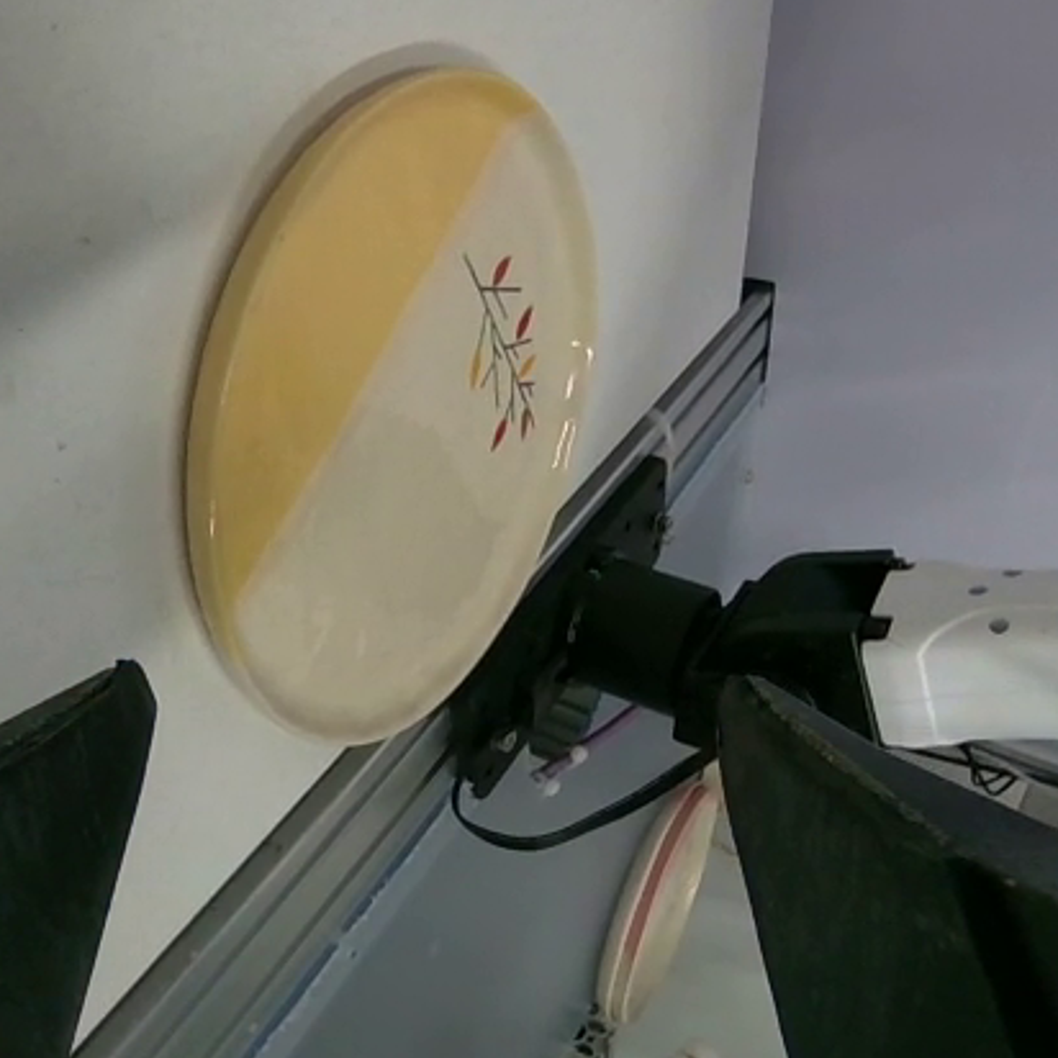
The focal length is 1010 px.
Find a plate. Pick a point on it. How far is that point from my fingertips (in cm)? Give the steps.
Where the fingertips would meet: at (431, 691), depth ≈ 14.9 cm
Plate: at (399, 347), depth ≈ 29.4 cm
Forward = object depth - fingertip depth = 29.4 - 14.9 = 14.5 cm
Right of the fingertips ≈ -1.5 cm
Down from the fingertips ≈ -8.3 cm
Straight-line distance = √(forward² + right² + down²) = √(14.5² + (-1.5)² + (-8.3)²) = 16.8 cm
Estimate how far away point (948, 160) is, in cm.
54.6
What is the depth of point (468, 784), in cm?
44.4
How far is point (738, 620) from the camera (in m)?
0.423
